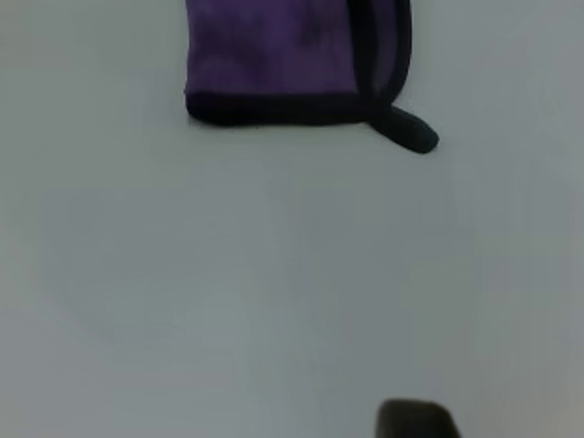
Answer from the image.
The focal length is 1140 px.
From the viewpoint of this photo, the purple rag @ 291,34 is 59.2 cm away.
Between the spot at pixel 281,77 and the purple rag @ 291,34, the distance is 2.9 cm.
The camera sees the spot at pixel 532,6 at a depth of 62.1 cm.
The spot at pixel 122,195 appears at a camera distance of 55.0 cm.
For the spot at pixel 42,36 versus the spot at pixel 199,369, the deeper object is the spot at pixel 42,36.
